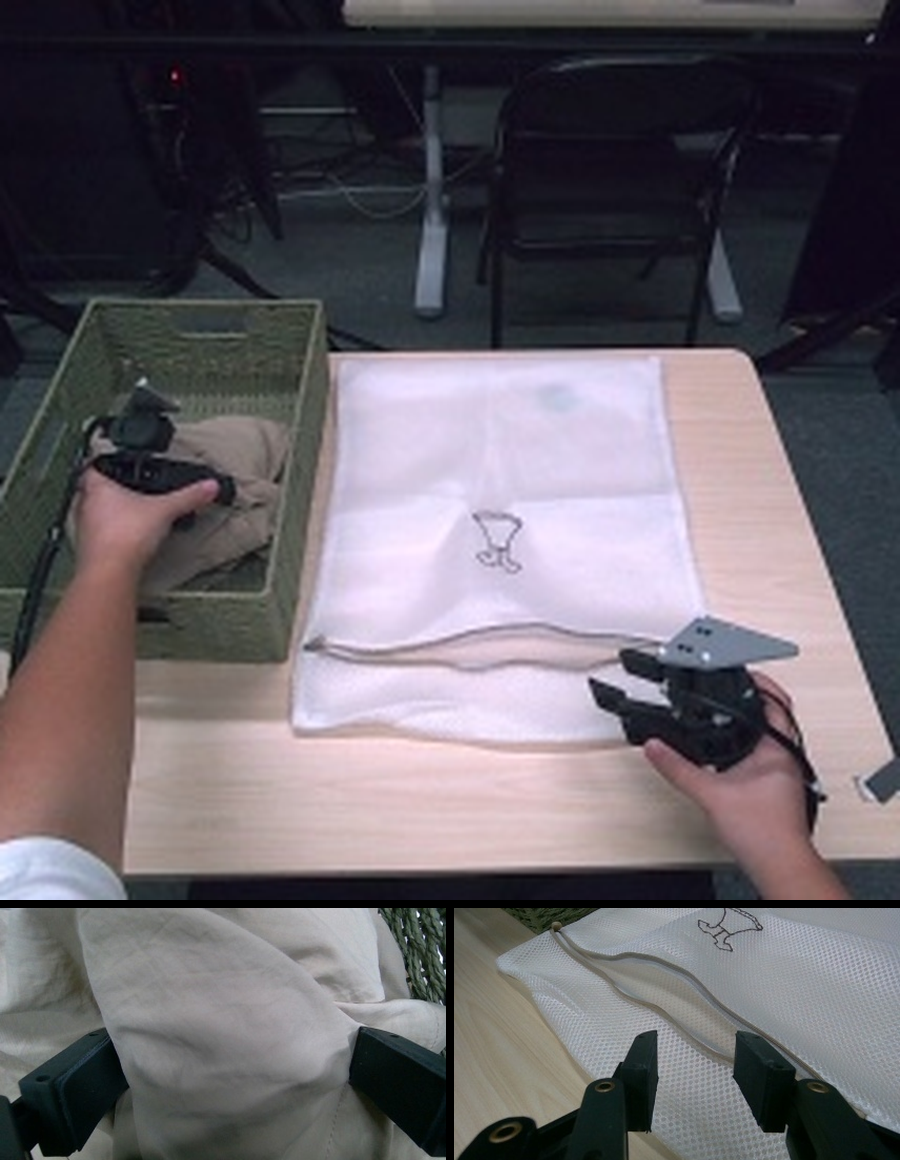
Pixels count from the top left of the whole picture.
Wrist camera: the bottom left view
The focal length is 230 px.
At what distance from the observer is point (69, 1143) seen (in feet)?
0.208

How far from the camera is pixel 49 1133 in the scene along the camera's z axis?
0.061m

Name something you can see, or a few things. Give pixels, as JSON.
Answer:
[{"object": "beige cloth", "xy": [226, 1038]}]
